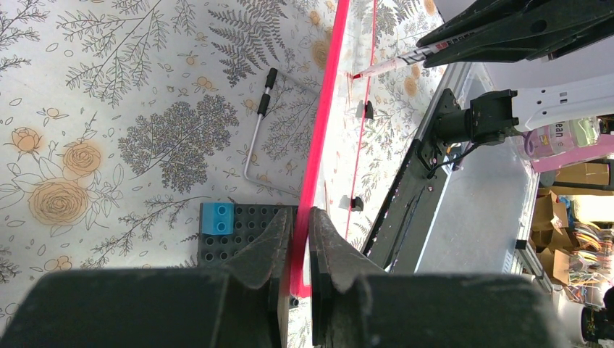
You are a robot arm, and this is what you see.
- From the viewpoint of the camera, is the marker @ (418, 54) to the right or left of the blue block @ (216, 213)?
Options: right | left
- right
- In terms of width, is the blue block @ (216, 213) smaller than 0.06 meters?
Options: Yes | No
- Yes
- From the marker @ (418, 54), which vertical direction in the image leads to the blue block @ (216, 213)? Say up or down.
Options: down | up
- down
